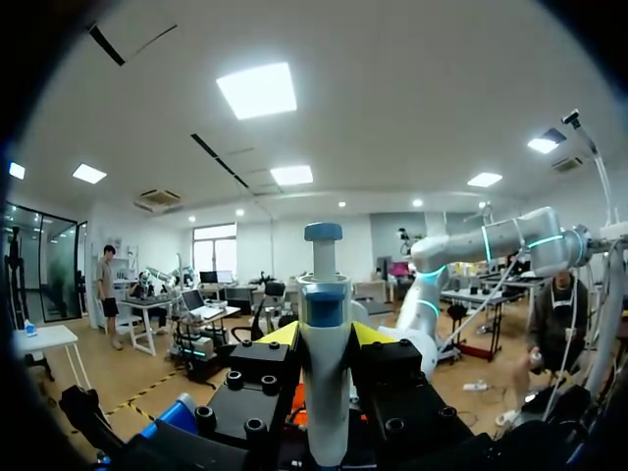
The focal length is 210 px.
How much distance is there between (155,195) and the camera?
113.54 inches

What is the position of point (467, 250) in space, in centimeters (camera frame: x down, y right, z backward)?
(1.4, 40.5, -49.0)

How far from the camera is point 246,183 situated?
3299mm

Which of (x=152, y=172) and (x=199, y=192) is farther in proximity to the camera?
(x=199, y=192)

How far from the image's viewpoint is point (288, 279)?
5.004 m

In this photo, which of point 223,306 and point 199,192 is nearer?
point 223,306

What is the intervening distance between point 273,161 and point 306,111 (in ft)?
3.538

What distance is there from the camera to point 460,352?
5.938 feet

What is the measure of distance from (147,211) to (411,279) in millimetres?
6410

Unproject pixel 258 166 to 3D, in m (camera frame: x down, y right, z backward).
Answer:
(-1.145, -0.946, -2.749)

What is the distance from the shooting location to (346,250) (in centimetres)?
539.8

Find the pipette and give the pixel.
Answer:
(325,285)

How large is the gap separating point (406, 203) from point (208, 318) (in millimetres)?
4741

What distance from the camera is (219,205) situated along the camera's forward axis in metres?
3.825

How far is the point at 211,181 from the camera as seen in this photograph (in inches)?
115.19

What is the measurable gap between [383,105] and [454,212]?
5.221 metres

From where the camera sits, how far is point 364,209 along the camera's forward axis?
5183 mm

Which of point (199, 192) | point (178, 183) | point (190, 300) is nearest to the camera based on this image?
point (190, 300)
